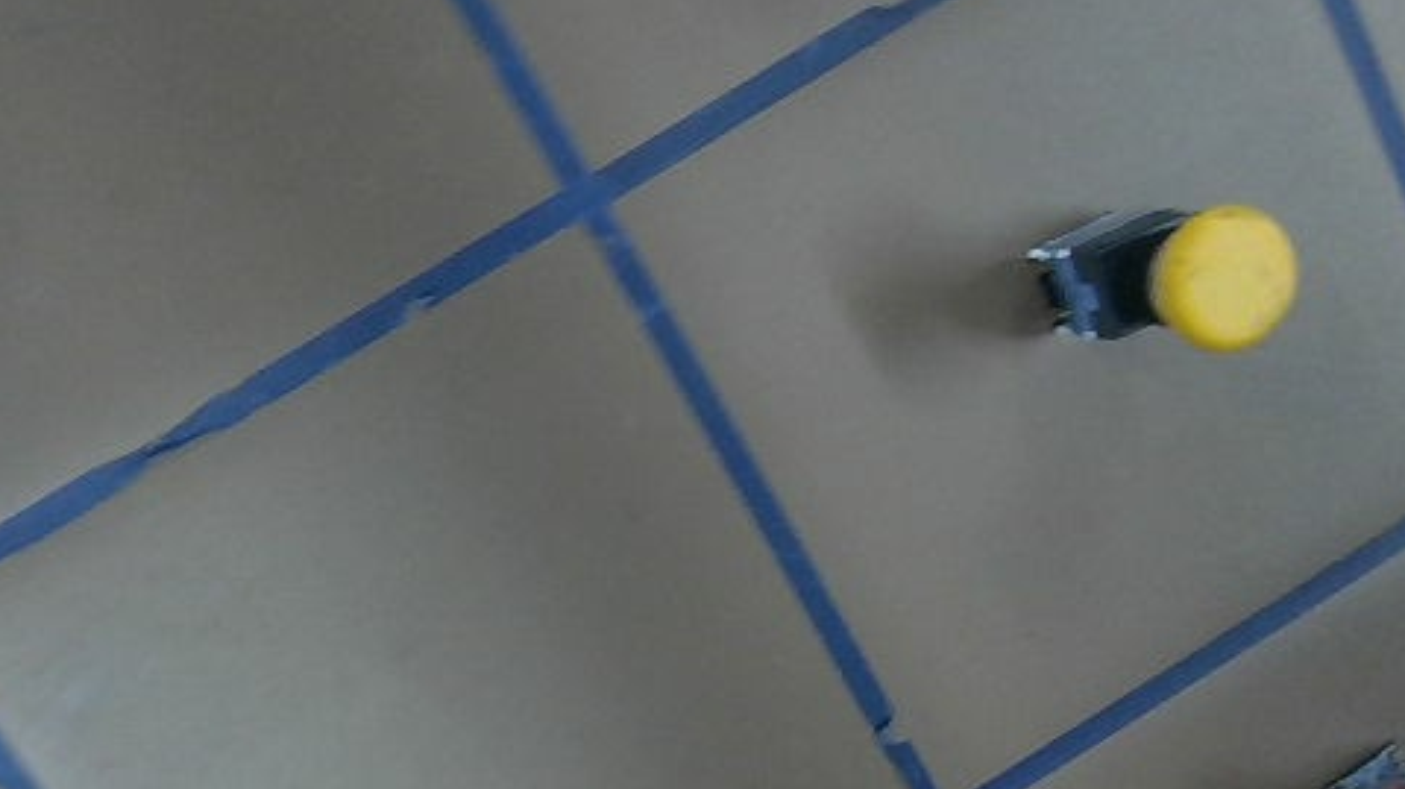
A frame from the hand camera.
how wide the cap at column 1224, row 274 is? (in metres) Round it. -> roughly 0.04 metres
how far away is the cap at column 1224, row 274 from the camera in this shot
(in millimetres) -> Estimated at 396 millimetres.
